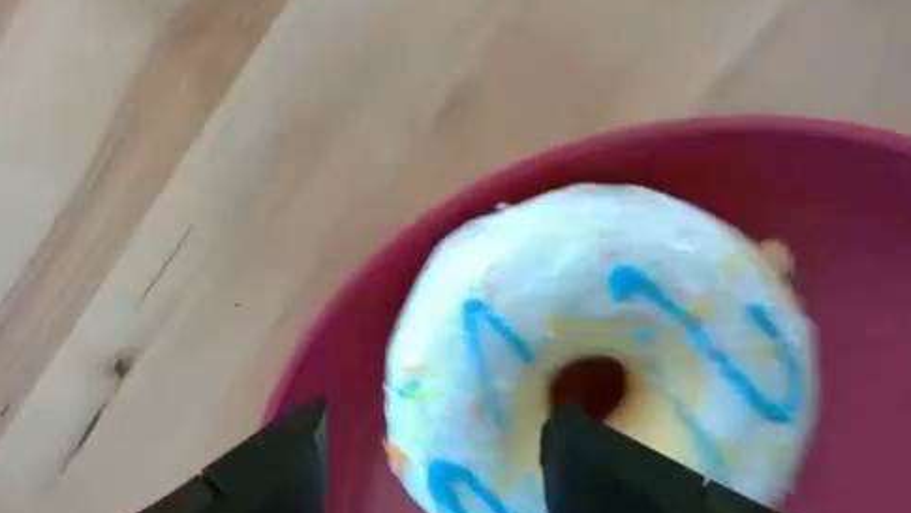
Horizontal alignment with the cream donut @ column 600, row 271 requires moving which way, left or right? Right, I think.
In this picture, the red plate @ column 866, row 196 is left of the gripper or right? right
Distance the end effector must still advance to draw even with the red plate? 0.022 m ahead.
In this wrist-cam shot, should you move up or down to point straight at the red plate? The gripper should go up.
Measure how far the cream donut sits above or below the gripper's centerline in the wrist view. The cream donut is 0.028 m up.
